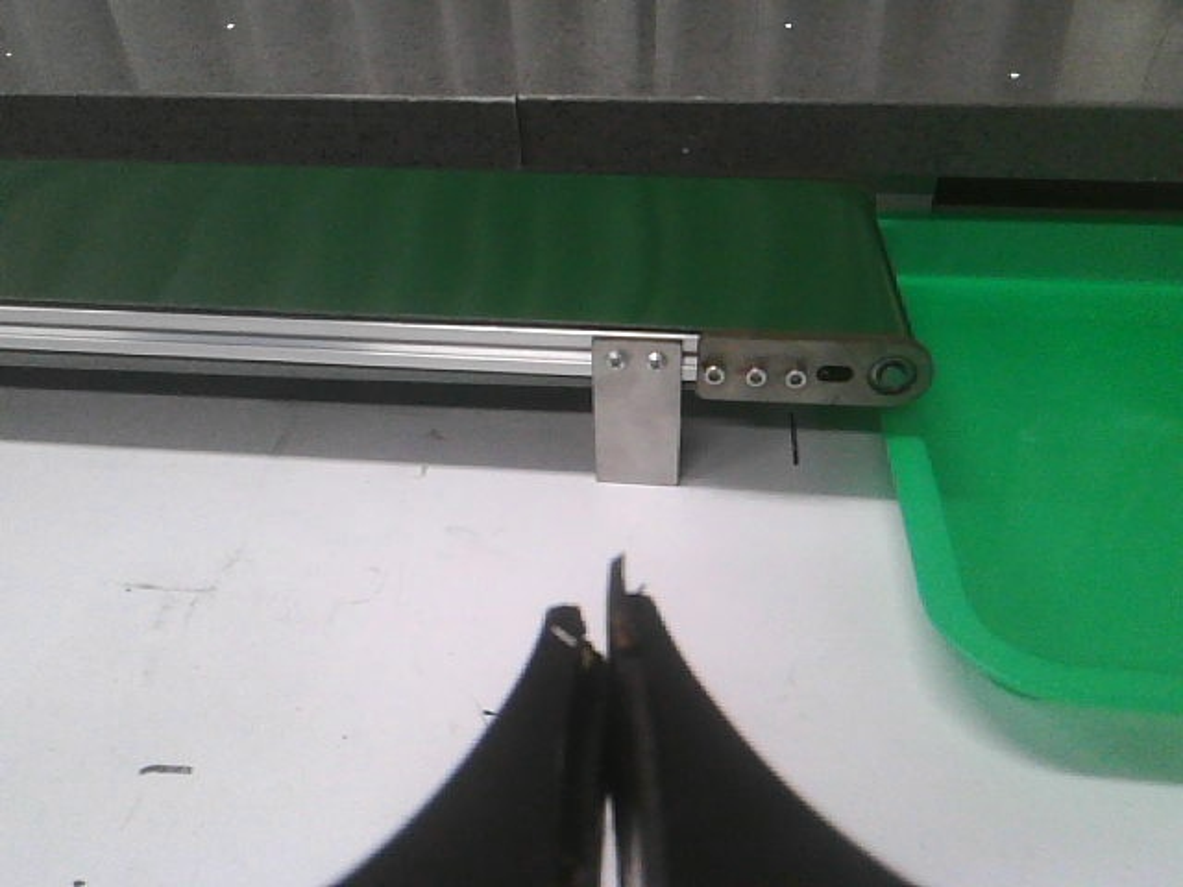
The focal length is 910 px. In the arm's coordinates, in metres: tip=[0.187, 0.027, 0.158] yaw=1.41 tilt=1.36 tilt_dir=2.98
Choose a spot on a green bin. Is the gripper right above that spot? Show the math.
Green bin: at (1054, 481)
Where the gripper would land: below the image
Error right in the image: about 0.177 m
Error up in the image: about 0.214 m
Image right, in the arm's axes = (cos(yaw), sin(yaw)) = (cos(1.41), sin(1.41)) = (0.160, 0.987)
Image up, in the arm's axes = (-sin(yaw), cos(yaw)) = (-0.987, 0.160)
Move = error right * image right + error up * image up = 0.177 * (0.160, 0.987) + 0.214 * (-0.987, 0.160) = (-0.183, 0.209) m
Goal = tip + move = (0.187, 0.027) + (-0.183, 0.209) = (0.004, 0.236) m
Distance to move = sqrt((-0.183)^2 + 0.209^2) = 0.278 m
Lined up (within 0.02 m)? 0.278 >= 0.02, so no
